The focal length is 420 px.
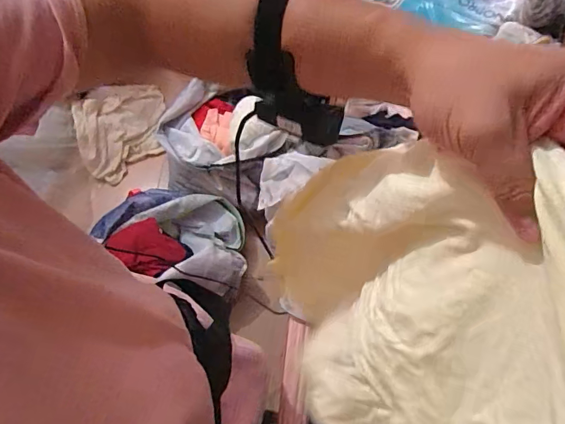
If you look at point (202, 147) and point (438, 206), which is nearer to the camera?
point (438, 206)

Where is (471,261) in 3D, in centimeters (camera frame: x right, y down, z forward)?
(10.8, 2.9, 24.1)

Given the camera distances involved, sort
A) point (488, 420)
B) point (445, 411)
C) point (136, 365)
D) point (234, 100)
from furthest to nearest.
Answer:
point (234, 100)
point (136, 365)
point (445, 411)
point (488, 420)

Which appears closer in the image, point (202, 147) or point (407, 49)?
point (407, 49)

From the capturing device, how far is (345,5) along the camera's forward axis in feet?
0.798

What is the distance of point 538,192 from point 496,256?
5.4cm

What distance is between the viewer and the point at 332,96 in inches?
11.50

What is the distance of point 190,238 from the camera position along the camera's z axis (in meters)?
1.365

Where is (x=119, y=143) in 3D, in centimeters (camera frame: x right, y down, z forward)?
(-61.4, -26.0, 158.4)

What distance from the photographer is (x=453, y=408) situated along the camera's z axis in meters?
0.259

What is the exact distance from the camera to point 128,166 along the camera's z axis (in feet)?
5.227

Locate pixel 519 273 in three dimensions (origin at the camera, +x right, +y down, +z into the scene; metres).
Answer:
(0.122, 0.032, 0.216)

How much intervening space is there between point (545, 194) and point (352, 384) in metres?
0.216

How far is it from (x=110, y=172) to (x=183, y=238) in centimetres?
44.5

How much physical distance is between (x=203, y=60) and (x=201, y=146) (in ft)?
3.451

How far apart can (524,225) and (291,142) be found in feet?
2.024

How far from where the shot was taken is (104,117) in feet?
5.173

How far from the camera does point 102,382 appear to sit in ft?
1.037

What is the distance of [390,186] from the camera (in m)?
0.277

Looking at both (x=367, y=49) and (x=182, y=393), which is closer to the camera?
(x=367, y=49)

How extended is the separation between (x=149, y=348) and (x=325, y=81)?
27.8 centimetres

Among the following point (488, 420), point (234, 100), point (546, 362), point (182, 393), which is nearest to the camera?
point (546, 362)

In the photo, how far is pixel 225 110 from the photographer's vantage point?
1467mm
